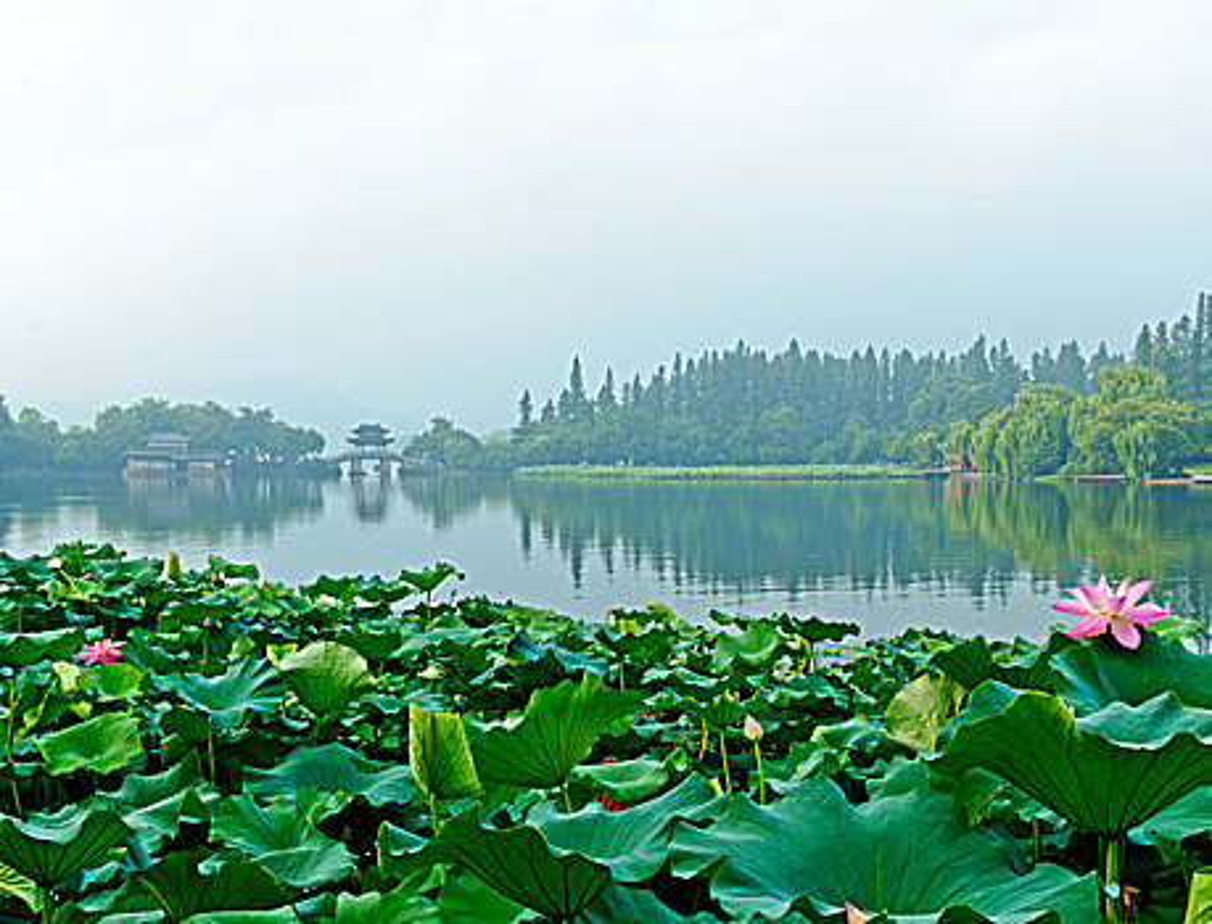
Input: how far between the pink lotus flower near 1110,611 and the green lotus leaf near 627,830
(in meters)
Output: 1.07 metres
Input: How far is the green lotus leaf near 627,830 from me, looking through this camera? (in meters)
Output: 2.64 metres
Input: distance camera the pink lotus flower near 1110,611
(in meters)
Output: 2.67 metres
